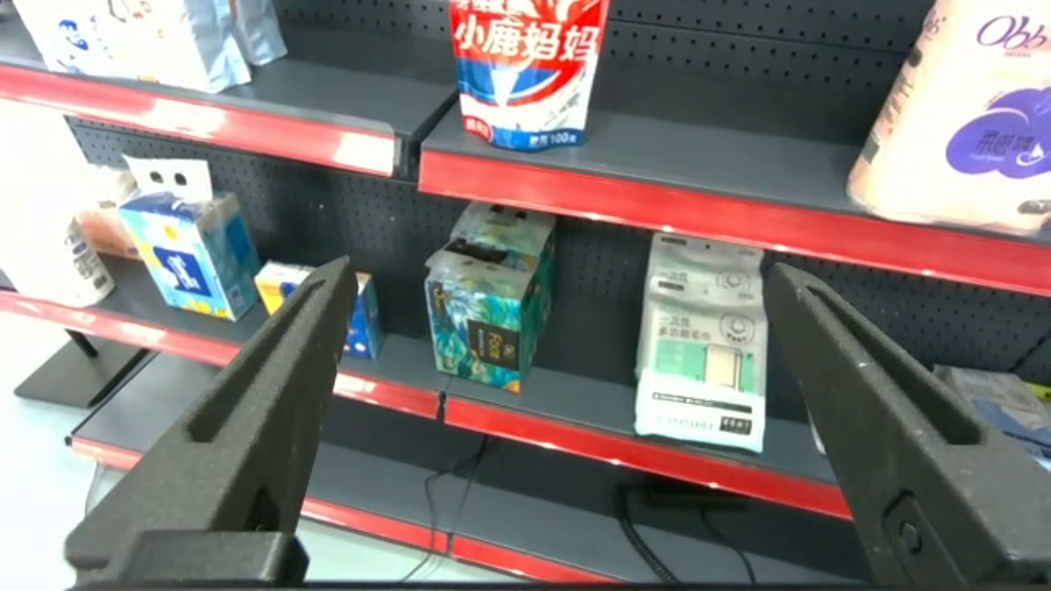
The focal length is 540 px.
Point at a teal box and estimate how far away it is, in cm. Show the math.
Position in the image: (191, 238)
Opposite edges: (173, 195), (219, 317)
Span in the image = sqrt((219 - 173)^2 + (317 - 195)^2) = 130 px
Actual span ≈ 19.0 cm
Distance from the camera = focal length * actual span / span in the image = 540 * 19.0 / 130 = 78.9 cm
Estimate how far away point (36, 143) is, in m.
0.977
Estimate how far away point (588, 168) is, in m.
0.500
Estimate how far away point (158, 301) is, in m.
0.865
